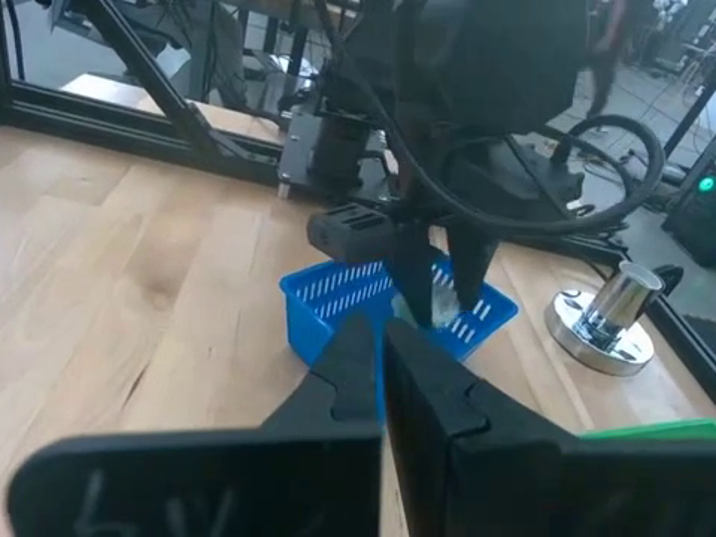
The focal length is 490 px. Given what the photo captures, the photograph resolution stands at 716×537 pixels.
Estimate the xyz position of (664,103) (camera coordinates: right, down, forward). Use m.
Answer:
(2.458, -1.324, 3.891)

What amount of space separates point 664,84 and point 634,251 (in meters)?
1.818

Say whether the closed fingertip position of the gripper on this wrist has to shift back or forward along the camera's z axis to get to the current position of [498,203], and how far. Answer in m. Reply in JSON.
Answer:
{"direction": "forward", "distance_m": 0.155}

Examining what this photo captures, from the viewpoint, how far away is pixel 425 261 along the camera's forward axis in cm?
31.0

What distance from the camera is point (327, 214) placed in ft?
0.970

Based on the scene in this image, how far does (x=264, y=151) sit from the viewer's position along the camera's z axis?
0.550m

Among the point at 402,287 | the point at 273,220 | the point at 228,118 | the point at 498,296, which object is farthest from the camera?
the point at 228,118

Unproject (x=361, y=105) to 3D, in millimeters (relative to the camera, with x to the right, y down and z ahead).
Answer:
(3, -160, 473)

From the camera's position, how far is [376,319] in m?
0.404

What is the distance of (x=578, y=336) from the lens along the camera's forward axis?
17.32 inches

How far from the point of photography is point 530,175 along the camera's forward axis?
0.259 meters

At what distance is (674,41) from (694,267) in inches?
78.99

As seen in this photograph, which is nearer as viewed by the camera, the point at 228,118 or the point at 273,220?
the point at 273,220

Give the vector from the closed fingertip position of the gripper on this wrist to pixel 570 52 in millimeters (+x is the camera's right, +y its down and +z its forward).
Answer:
(86, -114, 105)

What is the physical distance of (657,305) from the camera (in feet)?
1.747

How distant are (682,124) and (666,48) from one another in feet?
2.173

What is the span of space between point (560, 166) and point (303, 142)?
330 millimetres

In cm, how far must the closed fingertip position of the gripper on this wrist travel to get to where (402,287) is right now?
21.7

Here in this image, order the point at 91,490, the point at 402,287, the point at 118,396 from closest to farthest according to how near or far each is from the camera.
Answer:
the point at 91,490
the point at 118,396
the point at 402,287

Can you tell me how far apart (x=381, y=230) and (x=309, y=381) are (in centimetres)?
21.0

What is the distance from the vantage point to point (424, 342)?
9.2cm

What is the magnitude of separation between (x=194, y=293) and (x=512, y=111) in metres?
0.262

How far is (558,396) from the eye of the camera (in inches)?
15.48

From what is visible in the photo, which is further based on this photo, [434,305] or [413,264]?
[434,305]

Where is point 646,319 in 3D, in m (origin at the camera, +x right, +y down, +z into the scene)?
(0.312, 0.056, 0.527)

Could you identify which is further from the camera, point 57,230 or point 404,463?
point 57,230

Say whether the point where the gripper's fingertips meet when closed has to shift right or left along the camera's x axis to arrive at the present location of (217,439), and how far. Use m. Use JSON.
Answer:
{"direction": "left", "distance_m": 0.018}
